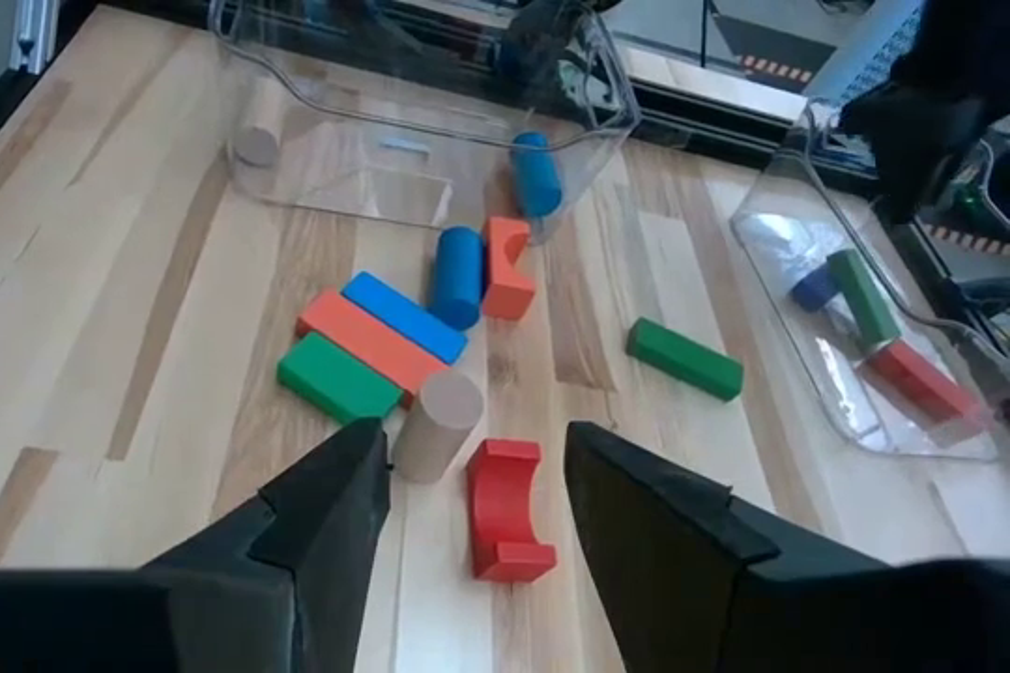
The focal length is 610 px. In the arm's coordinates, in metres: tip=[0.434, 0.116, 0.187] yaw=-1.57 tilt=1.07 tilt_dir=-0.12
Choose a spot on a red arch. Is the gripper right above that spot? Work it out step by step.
Red arch: at (509, 505)
Spot straight below the gripper: (349, 668)
Offset right in the picture ≈ 0.073 m
Offset up in the picture ≈ 0.074 m
Picture right, in the arm's axes = (cos(yaw), sin(yaw)) = (cos(-1.57), sin(-1.57)) = (0.001, -1.000)
Picture up, in the arm's axes = (-sin(yaw), cos(yaw)) = (1.000, 0.001)
Move = offset right * picture right + offset up * picture up = 0.073 * (0.001, -1.000) + 0.074 * (1.000, 0.001) = (0.074, -0.073) m
Goal = tip + move = (0.434, 0.116) + (0.074, -0.073) = (0.508, 0.043) m
Length of the move = sqrt(0.074^2 + (-0.073)^2) = 0.104 m
Lined up (within 0.02 m)? 0.104 >= 0.02, so no
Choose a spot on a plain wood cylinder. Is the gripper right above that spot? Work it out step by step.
Plain wood cylinder: at (440, 425)
Spot straight below the gripper: (349, 668)
Offset right in the picture ≈ 0.026 m
Offset up in the picture ≈ 0.084 m
Picture right, in the arm's axes = (cos(yaw), sin(yaw)) = (cos(-1.57), sin(-1.57)) = (0.001, -1.000)
Picture up, in the arm's axes = (-sin(yaw), cos(yaw)) = (1.000, 0.001)
Move = offset right * picture right + offset up * picture up = 0.026 * (0.001, -1.000) + 0.084 * (1.000, 0.001) = (0.084, -0.026) m
Goal = tip + move = (0.434, 0.116) + (0.084, -0.026) = (0.518, 0.090) m
Length of the move = sqrt(0.084^2 + (-0.026)^2) = 0.088 m
Lined up (within 0.02 m)? 0.088 >= 0.02, so no
